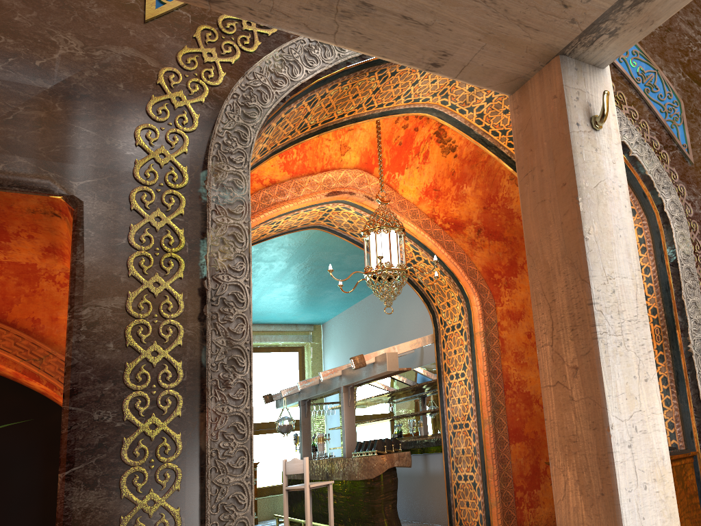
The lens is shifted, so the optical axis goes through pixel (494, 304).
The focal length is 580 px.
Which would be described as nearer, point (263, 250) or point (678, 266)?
point (678, 266)

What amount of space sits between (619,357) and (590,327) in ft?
0.37

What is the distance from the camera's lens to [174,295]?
9.55 feet

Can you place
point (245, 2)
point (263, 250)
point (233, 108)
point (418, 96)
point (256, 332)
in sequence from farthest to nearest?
point (256, 332) → point (263, 250) → point (418, 96) → point (233, 108) → point (245, 2)

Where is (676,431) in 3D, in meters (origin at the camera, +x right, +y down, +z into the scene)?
(1.64, 1.11, 5.12)

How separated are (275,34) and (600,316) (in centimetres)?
310

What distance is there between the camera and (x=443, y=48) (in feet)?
5.29

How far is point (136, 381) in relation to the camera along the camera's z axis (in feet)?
9.01

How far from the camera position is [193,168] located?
3.11m

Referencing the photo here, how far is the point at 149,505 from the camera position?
267 centimetres

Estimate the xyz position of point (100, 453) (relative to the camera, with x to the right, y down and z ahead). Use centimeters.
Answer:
(-174, 66, 261)

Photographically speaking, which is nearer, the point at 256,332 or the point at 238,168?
the point at 238,168

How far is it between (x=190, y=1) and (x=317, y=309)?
1207 centimetres

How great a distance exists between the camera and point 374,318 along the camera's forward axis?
12024 millimetres

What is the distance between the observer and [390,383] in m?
11.1

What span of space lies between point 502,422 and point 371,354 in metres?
2.11

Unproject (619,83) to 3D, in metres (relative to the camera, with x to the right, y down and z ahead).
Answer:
(1.17, -2.07, 5.46)

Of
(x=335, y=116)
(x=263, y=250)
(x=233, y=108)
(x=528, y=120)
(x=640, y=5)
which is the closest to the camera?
(x=640, y=5)

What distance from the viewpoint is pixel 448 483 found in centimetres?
822

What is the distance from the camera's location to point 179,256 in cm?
296

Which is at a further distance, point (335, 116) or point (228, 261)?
point (335, 116)

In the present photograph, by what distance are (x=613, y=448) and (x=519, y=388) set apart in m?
6.56

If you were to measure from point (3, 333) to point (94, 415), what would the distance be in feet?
11.1
